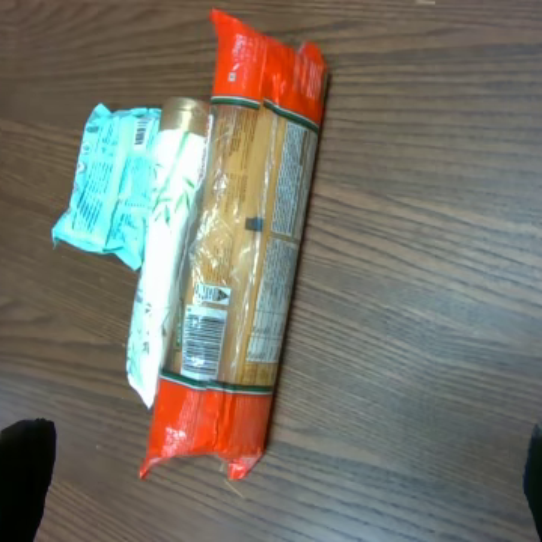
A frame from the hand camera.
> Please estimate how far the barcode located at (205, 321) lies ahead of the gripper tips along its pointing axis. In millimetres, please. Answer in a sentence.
Along the tool axis, the barcode located at (205, 321) sits beyond the tool tip by 191 mm.
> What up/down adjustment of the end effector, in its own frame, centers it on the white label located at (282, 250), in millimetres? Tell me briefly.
Move 53 mm down.
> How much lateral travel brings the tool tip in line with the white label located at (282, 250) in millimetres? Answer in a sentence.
Taken left-right from the claw, the white label located at (282, 250) is located 4 mm left.
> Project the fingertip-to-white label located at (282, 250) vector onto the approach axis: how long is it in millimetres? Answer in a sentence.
In the gripper's forward direction, the gap from the tips to the white label located at (282, 250) measures 230 mm.
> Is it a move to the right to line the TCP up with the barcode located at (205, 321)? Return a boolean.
False
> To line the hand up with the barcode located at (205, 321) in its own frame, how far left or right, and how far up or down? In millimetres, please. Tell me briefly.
The gripper should go 51 mm left and 85 mm down.
